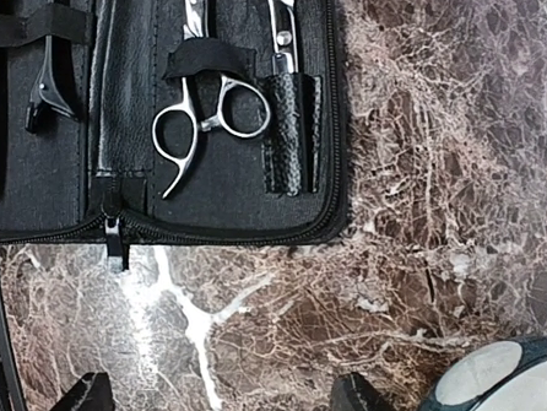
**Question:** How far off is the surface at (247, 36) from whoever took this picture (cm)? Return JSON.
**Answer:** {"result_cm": 19.0}

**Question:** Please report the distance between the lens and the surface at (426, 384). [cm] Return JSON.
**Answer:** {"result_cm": 19.7}

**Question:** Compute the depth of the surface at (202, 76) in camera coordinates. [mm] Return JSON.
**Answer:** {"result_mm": 187}

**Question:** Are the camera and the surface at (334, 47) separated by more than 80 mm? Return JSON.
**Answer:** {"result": true}

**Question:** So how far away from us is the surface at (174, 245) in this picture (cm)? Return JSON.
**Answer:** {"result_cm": 19.4}

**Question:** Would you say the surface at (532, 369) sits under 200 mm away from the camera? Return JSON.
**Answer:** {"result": true}

